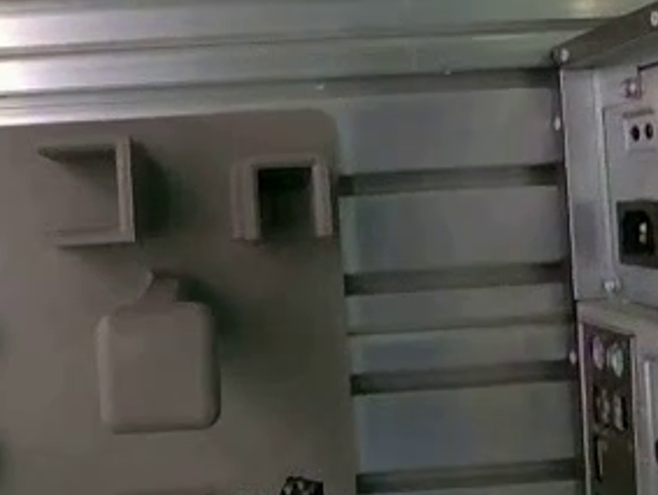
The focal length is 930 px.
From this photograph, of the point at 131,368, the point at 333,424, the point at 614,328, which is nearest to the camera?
the point at 131,368

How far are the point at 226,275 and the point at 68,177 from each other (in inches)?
2.85

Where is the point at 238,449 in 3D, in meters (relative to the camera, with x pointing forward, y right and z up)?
(0.364, -0.036, -0.078)

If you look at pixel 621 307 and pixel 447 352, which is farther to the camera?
pixel 447 352

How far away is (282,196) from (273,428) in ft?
0.300

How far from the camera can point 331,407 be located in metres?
0.369

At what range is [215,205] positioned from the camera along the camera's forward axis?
358mm

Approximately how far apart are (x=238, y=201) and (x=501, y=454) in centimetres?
15.1

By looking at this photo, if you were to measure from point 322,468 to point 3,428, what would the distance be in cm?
12.5

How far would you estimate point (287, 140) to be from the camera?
0.362 metres

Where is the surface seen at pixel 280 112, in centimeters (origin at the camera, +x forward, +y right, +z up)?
(36.1, -2.0, 5.3)

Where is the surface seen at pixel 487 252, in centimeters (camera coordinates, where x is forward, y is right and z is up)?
(38.3, 6.2, -0.1)

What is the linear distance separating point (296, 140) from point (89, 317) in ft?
0.349

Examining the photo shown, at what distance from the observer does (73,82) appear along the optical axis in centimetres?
35.4

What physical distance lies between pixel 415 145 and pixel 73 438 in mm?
178

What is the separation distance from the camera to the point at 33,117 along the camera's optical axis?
35.2 centimetres

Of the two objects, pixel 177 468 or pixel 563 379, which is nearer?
pixel 177 468

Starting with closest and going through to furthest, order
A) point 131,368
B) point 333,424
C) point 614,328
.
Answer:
1. point 131,368
2. point 614,328
3. point 333,424

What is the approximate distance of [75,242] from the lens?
31.5 cm

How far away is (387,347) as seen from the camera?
0.378 m

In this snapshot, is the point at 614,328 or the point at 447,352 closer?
the point at 614,328

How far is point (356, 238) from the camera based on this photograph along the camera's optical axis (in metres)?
0.374

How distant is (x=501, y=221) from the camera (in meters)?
0.383
